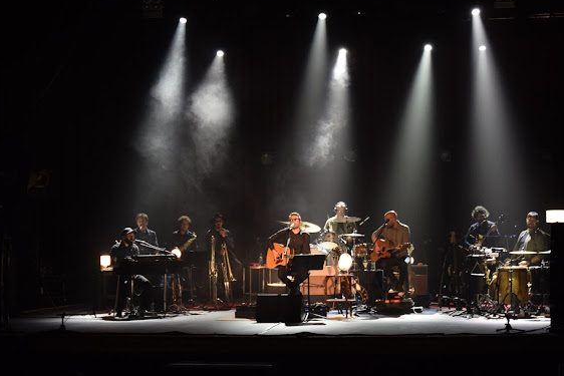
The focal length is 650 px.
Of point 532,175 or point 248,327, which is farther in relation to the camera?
point 532,175

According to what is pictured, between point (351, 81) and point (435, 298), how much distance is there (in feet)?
16.7

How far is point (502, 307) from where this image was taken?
33.8 feet

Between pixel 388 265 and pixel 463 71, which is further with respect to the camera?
pixel 463 71

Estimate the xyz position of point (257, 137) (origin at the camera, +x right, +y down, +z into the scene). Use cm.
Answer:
(-55, -113, 1476)

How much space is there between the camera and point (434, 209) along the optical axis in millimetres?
14700

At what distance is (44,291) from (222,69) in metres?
6.02

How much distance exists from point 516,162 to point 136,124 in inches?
332

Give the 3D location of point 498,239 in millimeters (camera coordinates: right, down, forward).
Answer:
(4074, 964, 12234)

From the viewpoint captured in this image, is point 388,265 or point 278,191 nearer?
point 388,265

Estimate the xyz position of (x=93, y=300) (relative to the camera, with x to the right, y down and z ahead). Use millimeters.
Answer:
(-3906, 2334, 13681)

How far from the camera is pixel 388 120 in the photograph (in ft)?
48.2

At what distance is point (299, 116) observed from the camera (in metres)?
14.8

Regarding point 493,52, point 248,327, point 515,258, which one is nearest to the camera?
point 248,327

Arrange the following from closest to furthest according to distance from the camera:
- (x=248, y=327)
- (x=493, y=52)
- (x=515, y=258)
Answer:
(x=248, y=327) < (x=515, y=258) < (x=493, y=52)

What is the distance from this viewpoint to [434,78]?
1439 cm

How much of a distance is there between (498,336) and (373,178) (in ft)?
25.3

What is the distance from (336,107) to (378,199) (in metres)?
2.29

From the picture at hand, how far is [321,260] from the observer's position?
32.1 feet

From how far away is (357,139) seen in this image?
14804 mm

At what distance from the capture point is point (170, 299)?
12003 mm

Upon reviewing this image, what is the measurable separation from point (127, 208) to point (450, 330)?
867 cm

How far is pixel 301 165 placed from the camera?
585 inches
